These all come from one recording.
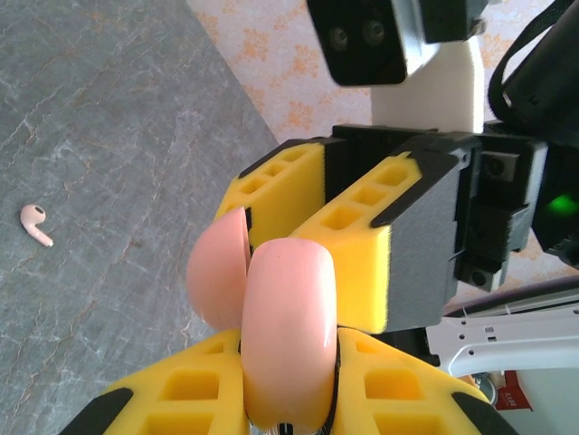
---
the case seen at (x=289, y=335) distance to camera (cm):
6.7
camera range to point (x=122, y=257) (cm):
30.9
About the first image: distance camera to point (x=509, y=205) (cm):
12.7
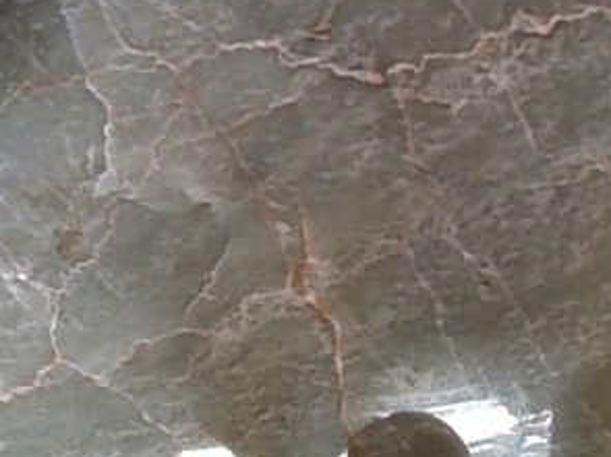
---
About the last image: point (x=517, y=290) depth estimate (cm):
8.7
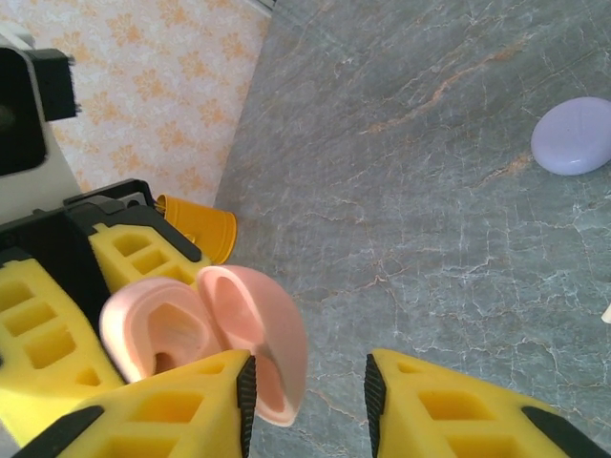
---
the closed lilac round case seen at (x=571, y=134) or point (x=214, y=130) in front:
closed lilac round case seen at (x=571, y=134)
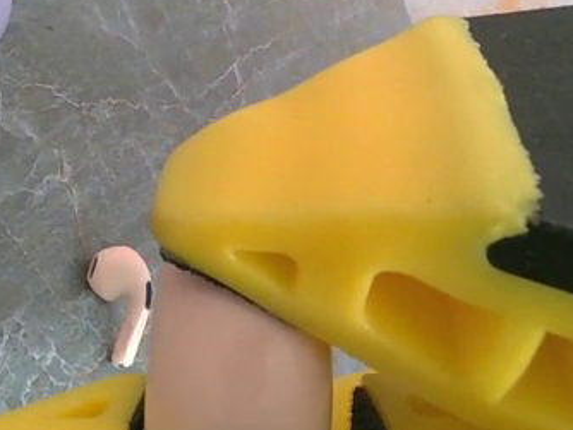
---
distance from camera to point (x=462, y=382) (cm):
6.4
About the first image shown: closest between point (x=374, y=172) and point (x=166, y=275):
point (x=374, y=172)
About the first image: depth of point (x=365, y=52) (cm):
13.6
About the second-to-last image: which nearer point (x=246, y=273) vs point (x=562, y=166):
point (x=246, y=273)
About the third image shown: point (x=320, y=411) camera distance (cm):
36.6
